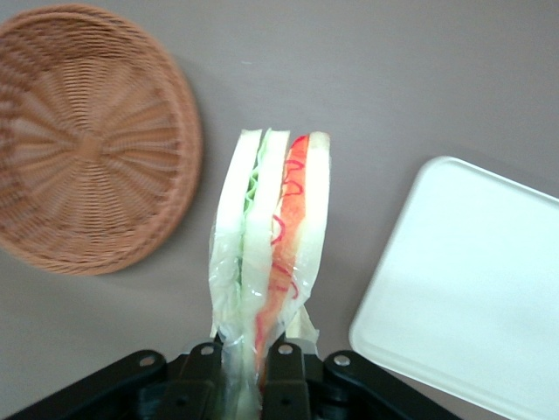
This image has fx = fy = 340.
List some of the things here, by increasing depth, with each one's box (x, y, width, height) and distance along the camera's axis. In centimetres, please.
- white plastic tray: [350, 158, 209, 262]; 40.8 cm
- brown wicker basket: [0, 4, 202, 271]; 40.8 cm

